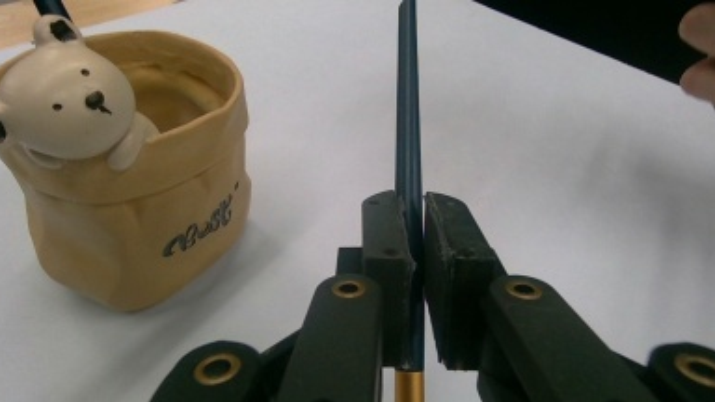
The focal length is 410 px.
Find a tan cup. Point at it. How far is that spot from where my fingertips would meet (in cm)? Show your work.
Where the fingertips would meet: at (405, 230), depth ≈ 11.2 cm
Tan cup: at (133, 227), depth ≈ 13.0 cm
Ahead = object depth - fingertip depth = 13.0 - 11.2 = 1.8 cm
Right of the fingertips ≈ -8.6 cm
Down from the fingertips ≈ 0.0 cm
Straight-line distance = √(ahead² + right² + down²) = √(1.8² + (-8.6)² + 0.0²) = 8.8 cm
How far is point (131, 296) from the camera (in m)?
0.15
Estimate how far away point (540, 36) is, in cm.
44.1
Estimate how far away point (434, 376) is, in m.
0.17
